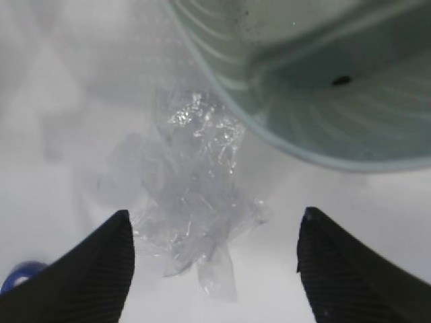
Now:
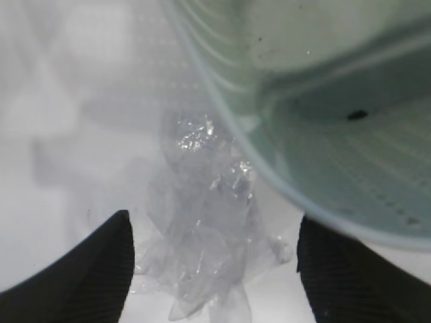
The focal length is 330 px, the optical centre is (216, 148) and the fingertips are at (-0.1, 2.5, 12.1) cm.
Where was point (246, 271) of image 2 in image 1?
[230, 231]
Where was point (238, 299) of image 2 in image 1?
[222, 256]
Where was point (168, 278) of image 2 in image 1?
[162, 240]
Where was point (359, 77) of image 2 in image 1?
[344, 44]
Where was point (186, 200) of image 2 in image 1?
[177, 170]
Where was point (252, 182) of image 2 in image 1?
[236, 150]
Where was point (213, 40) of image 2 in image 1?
[203, 16]
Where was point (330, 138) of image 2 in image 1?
[313, 103]
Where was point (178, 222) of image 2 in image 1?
[169, 190]
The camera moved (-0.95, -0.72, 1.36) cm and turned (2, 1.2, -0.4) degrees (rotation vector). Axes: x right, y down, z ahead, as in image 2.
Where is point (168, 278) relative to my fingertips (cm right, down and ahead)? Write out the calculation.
In image 1: (162, 240)
Lens distortion: small
Corrected for the turn = (162, 240) rotated by (-2, -1.2, 0.4) degrees = (154, 252)
Parallax in y = 252 - 278 = -26 px
Pixels from centre = 252 - 148 = 104 px
Depth = (focal length * move down - pixels from centre * move ahead) / parallax = (330 * (-0.72) - 104 * 1.36) / (-26) = (-237.6 - 141.44) / (-26) = -379.04 / (-26) = 14.6 cm
Right of the camera = (x - centre x) * depth / focal length = (168 - 216) * 14.6 / 330 = -2.1 cm
Down from the camera = (y - centre y) * depth / focal length = (278 - 148) * 14.6 / 330 = 5.8 cm
Offset = (right, down, depth) - fingertips = (-2.1, 5.8, 14.6) - (-0.1, 2.5, 12.1) = (-2.0, 3.3, 2.5) cm
Would closing now pinch that exact spot? no
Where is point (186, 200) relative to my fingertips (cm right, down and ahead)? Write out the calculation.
In image 1: (177, 170)
Lens distortion: small
Corrected for the turn = (177, 170) rotated by (-2, -1.2, 0.4) degrees = (170, 181)
Parallax in y = 181 - 200 = -19 px
Pixels from centre = 181 - 148 = 33 px
Depth = (focal length * move down - pixels from centre * move ahead) / parallax = (330 * (-0.72) - 33 * 1.36) / (-19) = (-237.6 - 44.88) / (-19) = -282.48 / (-19) = 14.9 cm
Right of the camera = (x - centre x) * depth / focal length = (186 - 216) * 14.9 / 330 = -1.4 cm
Down from the camera = (y - centre y) * depth / focal length = (200 - 148) * 14.9 / 330 = 2.3 cm
Offset = (right, down, depth) - fingertips = (-1.4, 2.3, 14.9) - (-0.1, 2.5, 12.1) = (-1.3, -0.2, 2.8) cm
Would closing now pinch that exact spot? no
